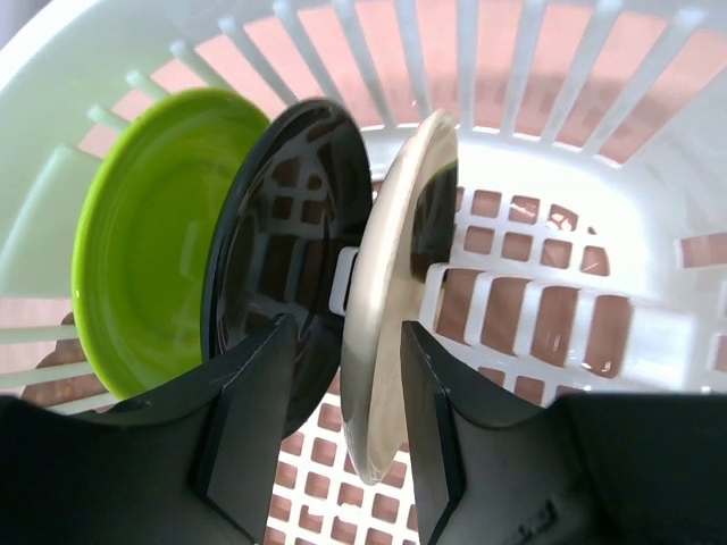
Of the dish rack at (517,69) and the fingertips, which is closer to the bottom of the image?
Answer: The fingertips
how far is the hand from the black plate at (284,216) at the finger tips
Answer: 5.1cm
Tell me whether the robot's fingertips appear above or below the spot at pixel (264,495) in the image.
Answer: Above
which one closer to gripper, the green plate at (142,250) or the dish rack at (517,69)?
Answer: The green plate
